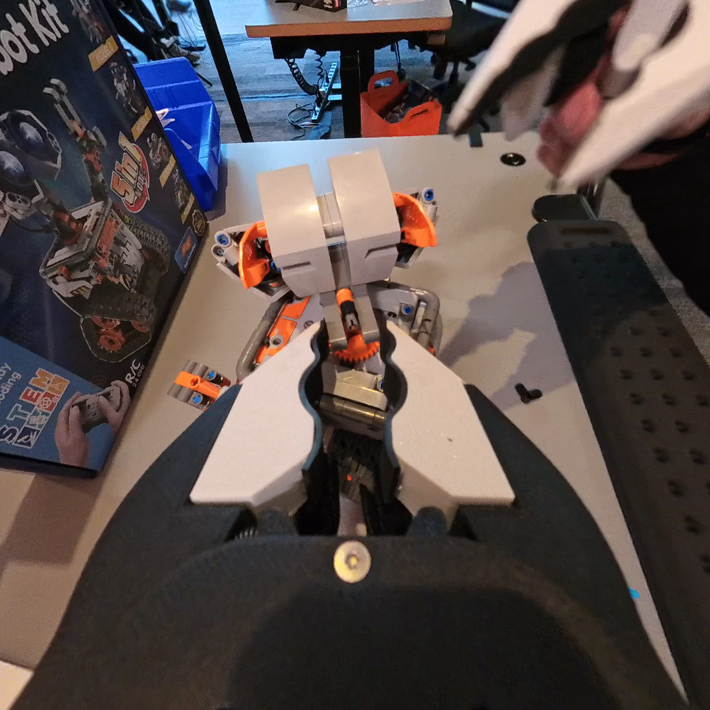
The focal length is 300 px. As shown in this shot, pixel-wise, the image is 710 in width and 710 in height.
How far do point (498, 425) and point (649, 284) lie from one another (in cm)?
33.0

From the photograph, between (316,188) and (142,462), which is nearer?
(142,462)

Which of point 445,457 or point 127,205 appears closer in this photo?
point 445,457

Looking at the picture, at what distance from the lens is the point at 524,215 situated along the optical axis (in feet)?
1.221

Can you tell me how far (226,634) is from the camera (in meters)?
0.042

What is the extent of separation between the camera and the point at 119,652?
40mm

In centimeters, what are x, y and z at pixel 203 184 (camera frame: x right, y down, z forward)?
(-19.3, -21.8, 38.0)

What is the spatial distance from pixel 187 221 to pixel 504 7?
7.141ft

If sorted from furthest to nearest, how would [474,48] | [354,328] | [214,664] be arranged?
[474,48]
[354,328]
[214,664]

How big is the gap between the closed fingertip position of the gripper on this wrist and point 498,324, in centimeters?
20.3

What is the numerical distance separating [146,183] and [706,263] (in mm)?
493

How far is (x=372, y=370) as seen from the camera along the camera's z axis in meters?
0.157

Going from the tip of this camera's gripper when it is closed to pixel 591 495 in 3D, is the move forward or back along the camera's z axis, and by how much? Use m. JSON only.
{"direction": "forward", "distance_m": 0.069}

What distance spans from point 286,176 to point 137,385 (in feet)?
0.847

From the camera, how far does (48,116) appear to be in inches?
7.66

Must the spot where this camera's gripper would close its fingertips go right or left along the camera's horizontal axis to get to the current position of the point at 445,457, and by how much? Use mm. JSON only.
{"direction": "right", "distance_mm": 21}

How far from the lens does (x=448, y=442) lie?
75 mm

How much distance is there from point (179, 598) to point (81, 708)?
0.041 feet

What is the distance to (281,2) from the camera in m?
1.228

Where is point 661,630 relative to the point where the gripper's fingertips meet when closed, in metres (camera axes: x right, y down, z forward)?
(0.188, 0.185, 0.031)

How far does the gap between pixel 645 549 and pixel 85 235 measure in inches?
17.71

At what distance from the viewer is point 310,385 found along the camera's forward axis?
101 mm

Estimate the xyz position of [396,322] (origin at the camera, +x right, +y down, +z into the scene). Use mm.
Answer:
(24, -18, 170)

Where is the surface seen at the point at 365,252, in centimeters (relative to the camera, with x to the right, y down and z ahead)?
(0.4, -4.5, 13.0)

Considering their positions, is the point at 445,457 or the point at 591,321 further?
the point at 591,321

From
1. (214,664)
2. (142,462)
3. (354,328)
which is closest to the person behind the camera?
(214,664)

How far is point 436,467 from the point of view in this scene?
0.068 meters
